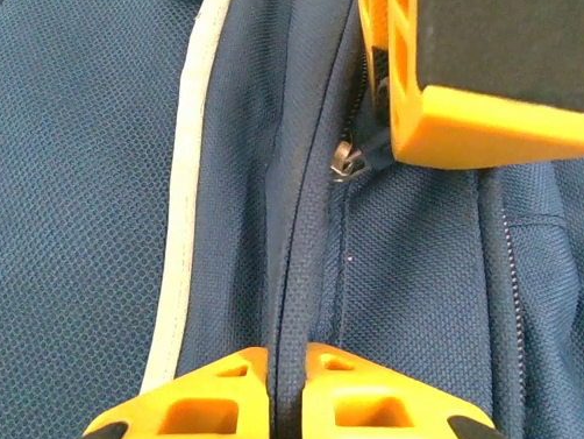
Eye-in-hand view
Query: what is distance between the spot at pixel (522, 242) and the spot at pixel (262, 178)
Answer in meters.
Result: It comes to 0.07 meters.
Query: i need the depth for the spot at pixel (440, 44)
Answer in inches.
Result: About 2 inches.
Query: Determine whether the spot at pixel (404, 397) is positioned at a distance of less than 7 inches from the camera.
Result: yes
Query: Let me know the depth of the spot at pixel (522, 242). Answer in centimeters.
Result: Depth: 11 centimeters.
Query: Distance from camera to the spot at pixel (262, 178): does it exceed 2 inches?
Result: yes
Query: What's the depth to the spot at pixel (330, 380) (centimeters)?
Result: 8 centimeters, roughly.
